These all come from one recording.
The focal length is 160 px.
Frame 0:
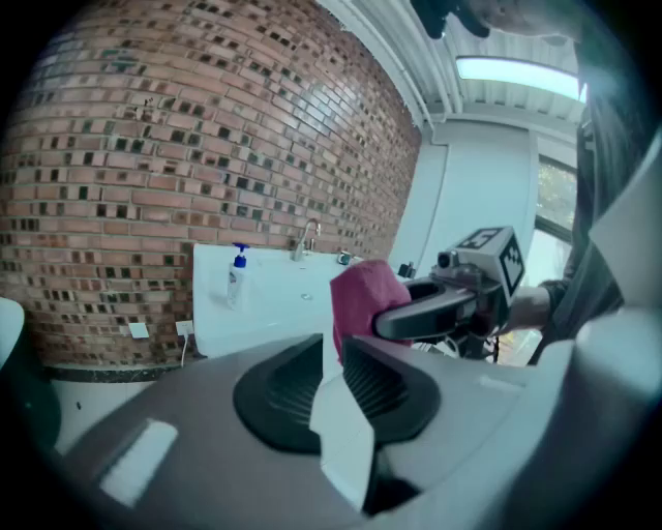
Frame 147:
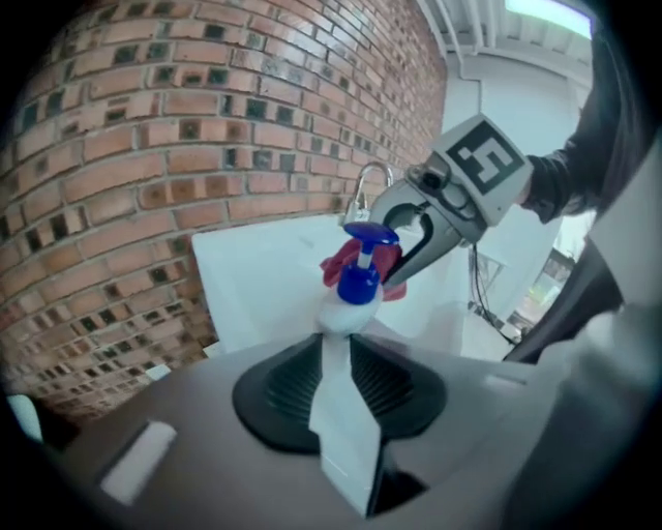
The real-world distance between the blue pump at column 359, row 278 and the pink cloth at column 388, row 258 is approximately 5 cm.
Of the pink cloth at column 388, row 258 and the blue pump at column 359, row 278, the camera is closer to the blue pump.
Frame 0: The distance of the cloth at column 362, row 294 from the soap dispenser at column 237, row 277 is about 32 cm.
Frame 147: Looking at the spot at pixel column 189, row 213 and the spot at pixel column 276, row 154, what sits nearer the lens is the spot at pixel column 189, row 213.
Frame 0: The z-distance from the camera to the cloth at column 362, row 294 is 14 cm.
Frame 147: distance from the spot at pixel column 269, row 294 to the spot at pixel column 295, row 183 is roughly 33 cm
